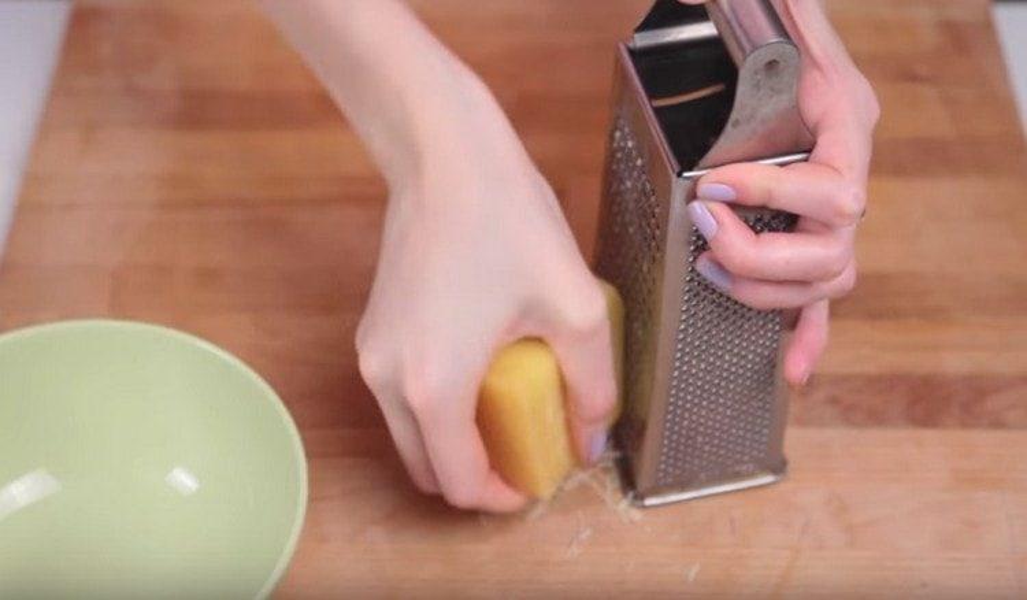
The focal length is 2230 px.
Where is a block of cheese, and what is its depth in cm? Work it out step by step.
Pixel: (534, 411)
Edge pixels: (507, 480), (603, 282)
Apparent size = √((603 − 507)² + (480 − 282)²) = 220 px
Actual size ≈ 8.2 cm
Depth = focal length × actual size / apparent size = 2230 × 8.2 / 220 = 83.1 cm
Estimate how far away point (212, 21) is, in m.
1.102
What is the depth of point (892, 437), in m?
0.937
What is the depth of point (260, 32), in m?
1.095
